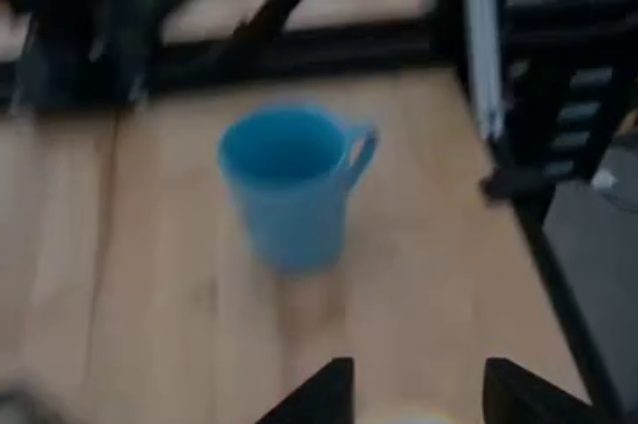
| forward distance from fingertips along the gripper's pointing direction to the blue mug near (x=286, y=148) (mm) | 329 |
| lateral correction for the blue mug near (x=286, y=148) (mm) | 78 to the left |
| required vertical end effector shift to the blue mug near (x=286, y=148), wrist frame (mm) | 12 up |
